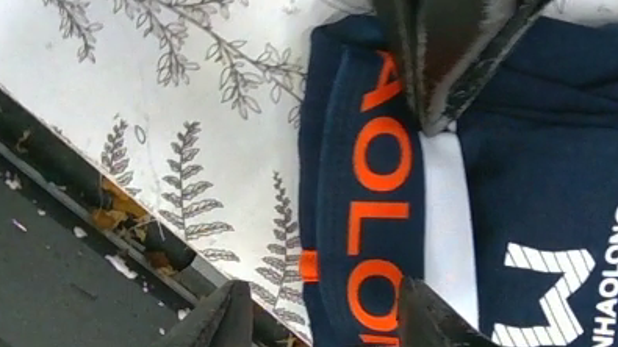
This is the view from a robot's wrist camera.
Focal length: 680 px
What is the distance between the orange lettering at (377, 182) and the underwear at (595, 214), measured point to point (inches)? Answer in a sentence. The distance of the orange lettering at (377, 182) from the underwear at (595, 214) is about 2.6 inches.
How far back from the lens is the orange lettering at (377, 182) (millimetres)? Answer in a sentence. Seen from the camera, the orange lettering at (377, 182) lies at a depth of 186 millimetres.
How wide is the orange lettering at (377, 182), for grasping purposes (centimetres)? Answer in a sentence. The span of the orange lettering at (377, 182) from edge to edge is 1.6 centimetres.
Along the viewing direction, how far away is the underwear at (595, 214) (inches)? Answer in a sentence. From where the picture was taken, the underwear at (595, 214) is about 7.8 inches away.
